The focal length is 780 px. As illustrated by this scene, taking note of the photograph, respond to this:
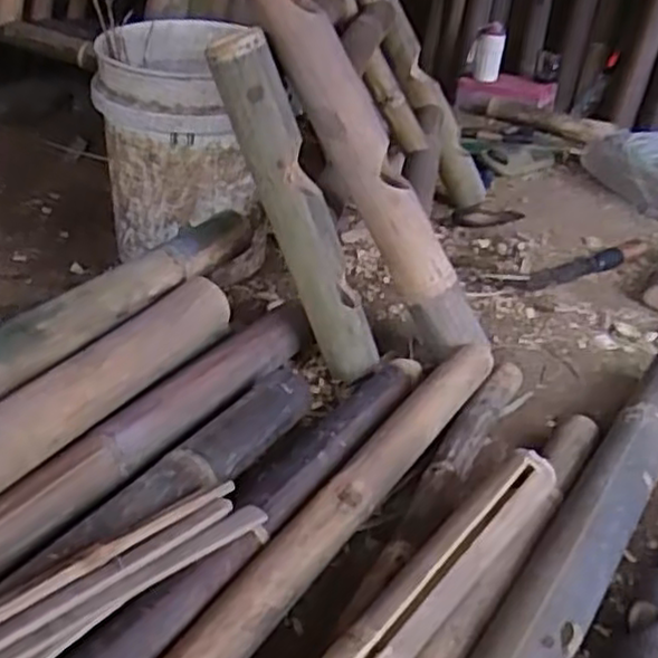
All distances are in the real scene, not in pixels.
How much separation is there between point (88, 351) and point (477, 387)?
0.502 metres

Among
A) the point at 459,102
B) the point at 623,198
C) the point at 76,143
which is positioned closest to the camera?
the point at 76,143

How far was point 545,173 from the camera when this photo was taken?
6.403 feet

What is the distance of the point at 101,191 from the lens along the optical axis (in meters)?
1.578

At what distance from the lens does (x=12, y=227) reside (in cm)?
136.2

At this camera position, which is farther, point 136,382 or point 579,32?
point 579,32

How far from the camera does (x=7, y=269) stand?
4.215 ft

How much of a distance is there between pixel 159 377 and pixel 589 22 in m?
1.964

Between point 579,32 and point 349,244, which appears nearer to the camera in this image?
point 349,244

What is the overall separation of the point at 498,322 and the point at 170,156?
0.588m

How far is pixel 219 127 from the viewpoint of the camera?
1.107m

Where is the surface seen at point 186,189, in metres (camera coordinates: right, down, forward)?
(-0.217, -0.211, 1.171)

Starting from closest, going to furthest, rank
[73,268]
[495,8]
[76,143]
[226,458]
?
[226,458] → [73,268] → [76,143] → [495,8]

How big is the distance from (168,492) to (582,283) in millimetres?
936

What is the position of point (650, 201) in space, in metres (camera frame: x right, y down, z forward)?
(0.731, -0.291, 1.823)

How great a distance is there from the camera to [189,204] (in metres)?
1.192

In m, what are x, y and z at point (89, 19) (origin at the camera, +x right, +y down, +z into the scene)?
(-0.487, -0.631, 1.556)

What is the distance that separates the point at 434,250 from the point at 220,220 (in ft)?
1.057

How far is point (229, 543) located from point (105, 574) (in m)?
0.124

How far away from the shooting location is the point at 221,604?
2.340 ft

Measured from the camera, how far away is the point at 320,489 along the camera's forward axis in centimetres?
85.0

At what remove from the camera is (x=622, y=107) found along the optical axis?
240.9 cm

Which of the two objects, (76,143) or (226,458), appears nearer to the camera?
(226,458)
